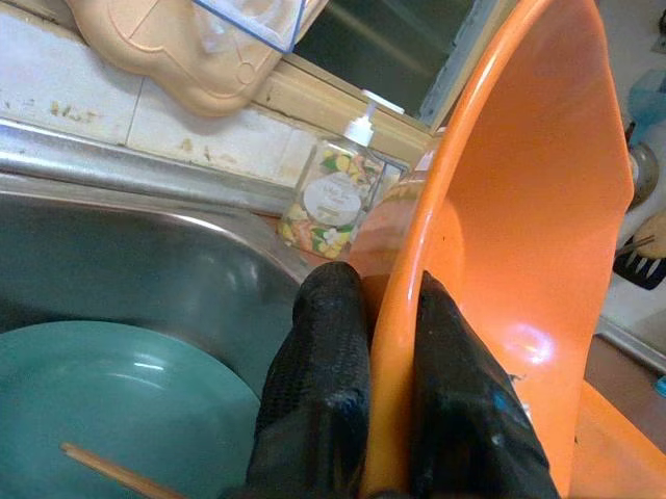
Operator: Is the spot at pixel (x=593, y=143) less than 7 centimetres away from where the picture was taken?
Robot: No
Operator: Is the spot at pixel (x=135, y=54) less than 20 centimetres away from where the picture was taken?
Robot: No
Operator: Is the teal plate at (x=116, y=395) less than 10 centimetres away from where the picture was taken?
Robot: No
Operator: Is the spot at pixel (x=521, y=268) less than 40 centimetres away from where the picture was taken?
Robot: Yes
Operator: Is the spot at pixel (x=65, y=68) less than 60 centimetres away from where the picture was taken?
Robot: Yes
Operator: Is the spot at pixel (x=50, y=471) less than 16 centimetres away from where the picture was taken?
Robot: No
